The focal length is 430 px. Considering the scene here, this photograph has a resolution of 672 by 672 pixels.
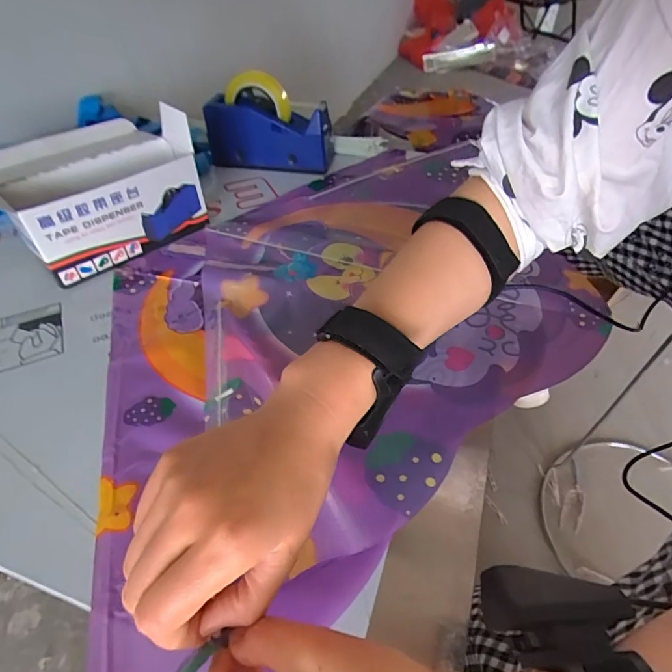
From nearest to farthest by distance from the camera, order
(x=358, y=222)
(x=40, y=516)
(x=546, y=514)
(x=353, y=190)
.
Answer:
1. (x=40, y=516)
2. (x=358, y=222)
3. (x=353, y=190)
4. (x=546, y=514)

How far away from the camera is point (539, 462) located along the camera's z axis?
85.4cm

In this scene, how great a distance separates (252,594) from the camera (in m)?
0.200

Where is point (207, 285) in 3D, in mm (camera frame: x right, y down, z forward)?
(-158, -62, 536)

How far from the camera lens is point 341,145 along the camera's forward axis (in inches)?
31.49

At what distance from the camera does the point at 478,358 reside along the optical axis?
0.438 meters

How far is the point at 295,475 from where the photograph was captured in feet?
0.683

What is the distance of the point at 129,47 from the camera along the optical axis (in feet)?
2.623

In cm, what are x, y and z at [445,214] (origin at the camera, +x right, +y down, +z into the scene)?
(7.4, -8.2, 29.2)

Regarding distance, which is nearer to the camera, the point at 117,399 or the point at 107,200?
the point at 117,399

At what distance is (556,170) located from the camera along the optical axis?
10.14 inches

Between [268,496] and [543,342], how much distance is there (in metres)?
0.366

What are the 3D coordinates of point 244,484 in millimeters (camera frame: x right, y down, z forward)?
(-41, 68, 195)

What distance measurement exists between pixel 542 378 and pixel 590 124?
9.74 inches

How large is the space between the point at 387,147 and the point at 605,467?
751mm

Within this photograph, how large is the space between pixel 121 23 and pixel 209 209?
0.343 m

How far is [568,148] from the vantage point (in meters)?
0.245

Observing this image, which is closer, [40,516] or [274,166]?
[40,516]

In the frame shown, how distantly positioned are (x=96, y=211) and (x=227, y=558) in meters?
0.478

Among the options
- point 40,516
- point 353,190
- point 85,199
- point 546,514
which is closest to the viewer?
point 40,516

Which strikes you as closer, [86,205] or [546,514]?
[86,205]

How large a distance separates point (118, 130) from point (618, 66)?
2.136ft

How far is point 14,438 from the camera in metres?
0.390
